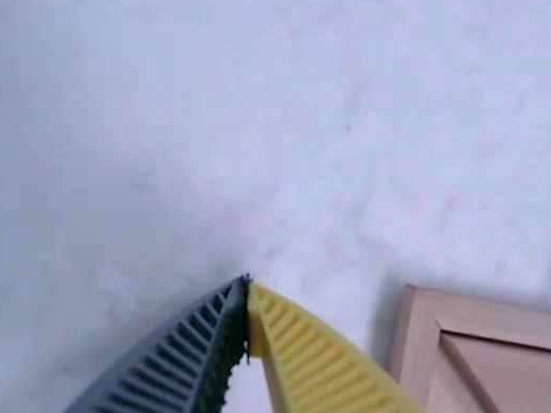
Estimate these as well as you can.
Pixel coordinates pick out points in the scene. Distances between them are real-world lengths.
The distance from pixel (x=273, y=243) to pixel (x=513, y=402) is 7 centimetres.
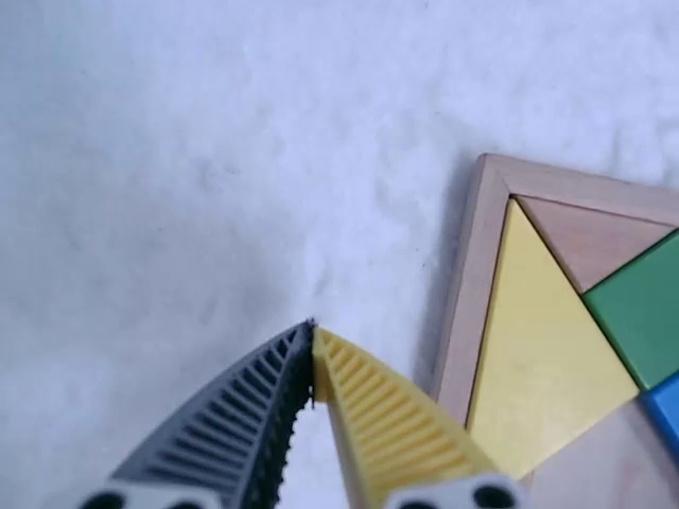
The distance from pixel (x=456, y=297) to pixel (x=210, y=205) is 7 centimetres.
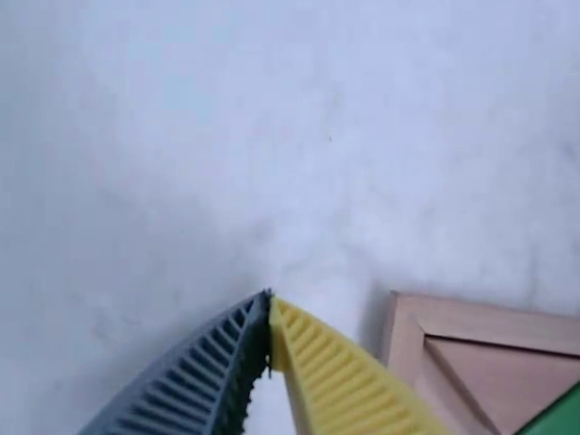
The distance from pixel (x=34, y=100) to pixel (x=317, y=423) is 10 centimetres.
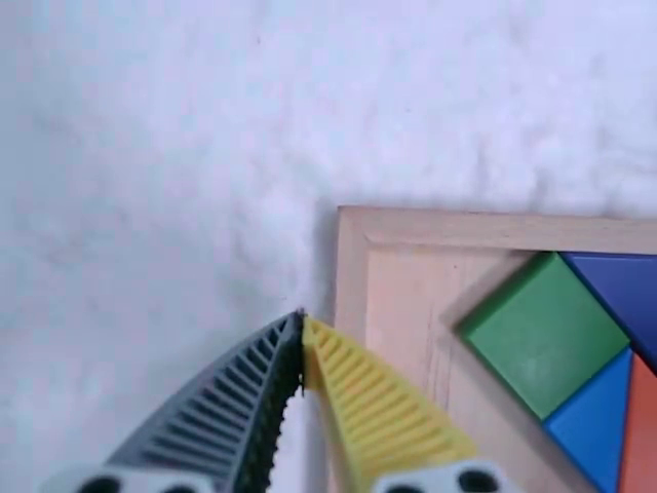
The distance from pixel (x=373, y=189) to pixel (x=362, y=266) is 2 centimetres.
